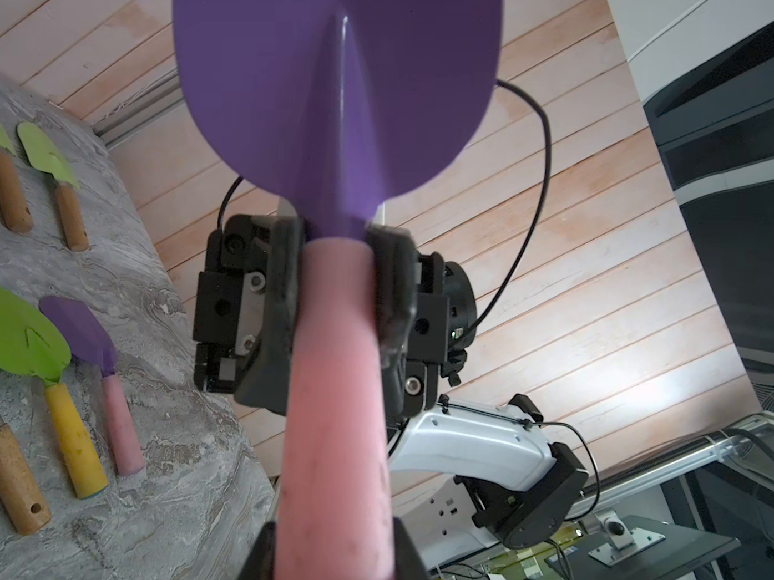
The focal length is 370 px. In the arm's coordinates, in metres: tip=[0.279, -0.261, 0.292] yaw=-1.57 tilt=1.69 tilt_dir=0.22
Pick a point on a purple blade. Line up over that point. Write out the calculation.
Purple blade: at (338, 88)
Spot straight below the gripper: left of the image
Gap right in the image ≈ -0.092 m, after correcting for the viewing angle (in raw pixels, the point is right of the landing spot)
Gap up in the image ≈ 0.023 m
Image right, in the arm's axes = (cos(yaw), sin(yaw)) = (cos(-1.57), sin(-1.57)) = (0.001, -1.000)
Image up, in the arm's axes = (-sin(yaw), cos(yaw)) = (1.000, 0.001)
Move = gap right · image right + gap up · image up = -0.092 · (0.001, -1.000) + 0.023 · (1.000, 0.001) = (0.023, 0.092) m
New position = tip + move = (0.279, -0.261) + (0.023, 0.092) = (0.302, -0.169) m
Length of the move = √(0.023² + 0.092²) = 0.095 m
Lined up before the move (within 0.02 m)? 0.095 ≥ 0.02, so no
